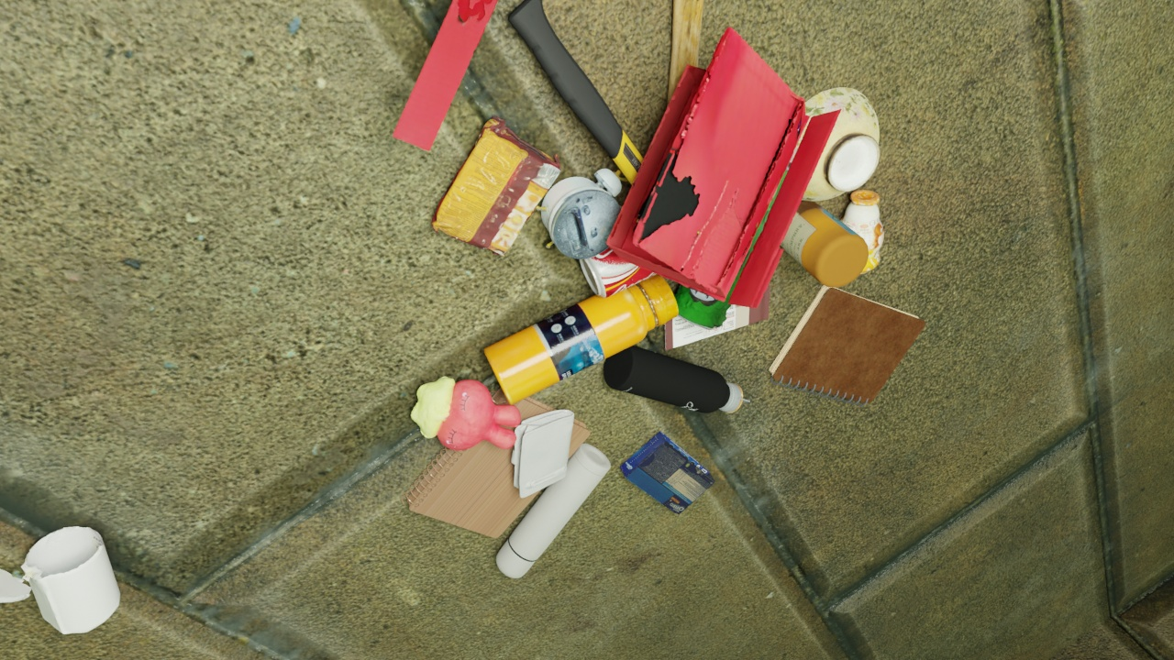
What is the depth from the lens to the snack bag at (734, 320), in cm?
112.7
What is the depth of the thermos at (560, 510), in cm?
118.6
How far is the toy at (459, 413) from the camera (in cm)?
102.1
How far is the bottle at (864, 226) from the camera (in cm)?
110.3
